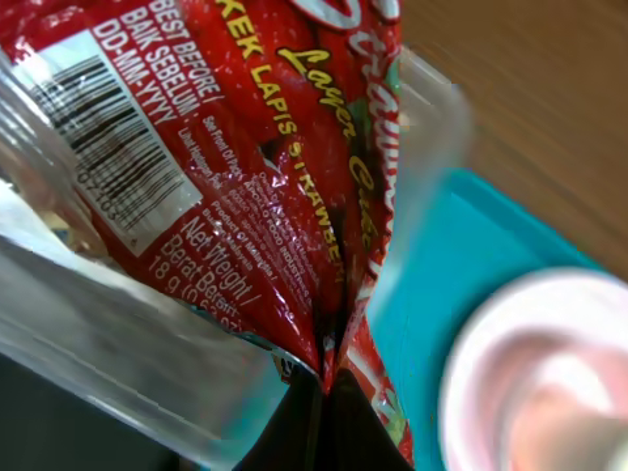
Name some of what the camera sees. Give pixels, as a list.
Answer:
- red shiny snack wrapper (234, 170)

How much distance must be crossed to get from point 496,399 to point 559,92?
230 millimetres

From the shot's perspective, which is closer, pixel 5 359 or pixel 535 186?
pixel 5 359

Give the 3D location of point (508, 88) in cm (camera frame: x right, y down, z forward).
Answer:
(14.4, -10.9, 30.8)

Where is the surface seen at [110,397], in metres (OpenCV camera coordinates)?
(-0.112, 0.089, 0.236)

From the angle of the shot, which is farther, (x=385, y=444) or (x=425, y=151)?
(x=425, y=151)

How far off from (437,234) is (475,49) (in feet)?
0.471

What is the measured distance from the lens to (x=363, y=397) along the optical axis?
0.251ft

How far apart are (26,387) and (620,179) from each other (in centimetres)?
42.1

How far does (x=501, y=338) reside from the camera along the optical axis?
279 millimetres

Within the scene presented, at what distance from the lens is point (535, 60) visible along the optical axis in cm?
31.4

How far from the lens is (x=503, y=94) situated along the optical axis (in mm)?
307

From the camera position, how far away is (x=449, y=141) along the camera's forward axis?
296 mm

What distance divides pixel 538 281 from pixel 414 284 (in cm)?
8.5

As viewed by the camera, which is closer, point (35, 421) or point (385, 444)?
point (385, 444)

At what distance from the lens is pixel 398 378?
0.271m

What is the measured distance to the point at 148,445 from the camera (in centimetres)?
24.6

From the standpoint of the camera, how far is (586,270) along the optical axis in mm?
295
